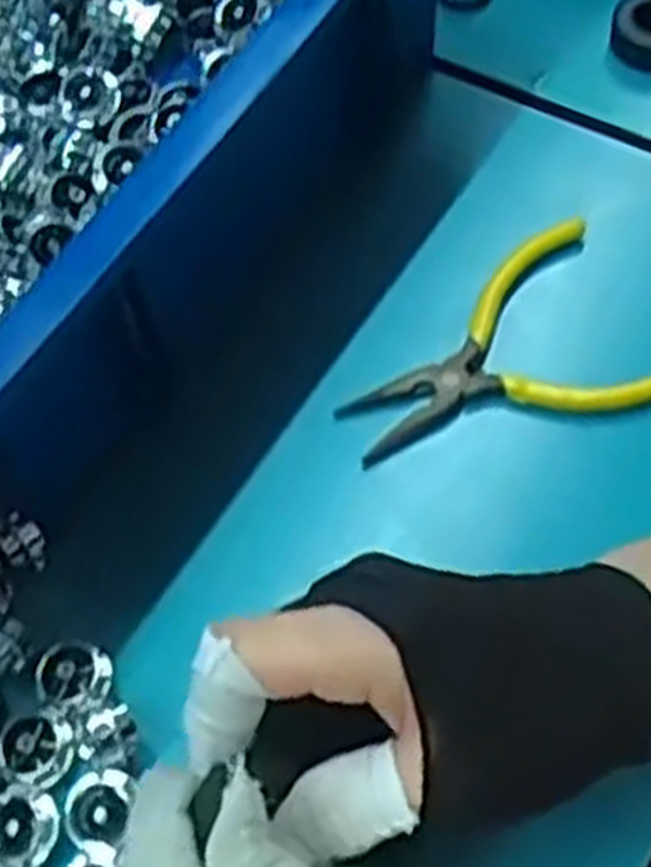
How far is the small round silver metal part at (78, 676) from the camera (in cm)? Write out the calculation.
Opposite edges: (33, 676), (113, 676)
Actual size ≈ 2.6 cm
Size in the image = 113 − 33 = 80 px
Focal length ≈ 1210 px
Depth = focal length × actual size ÷ size in the image = 1210 × 2.6 ÷ 80 = 39.3 cm
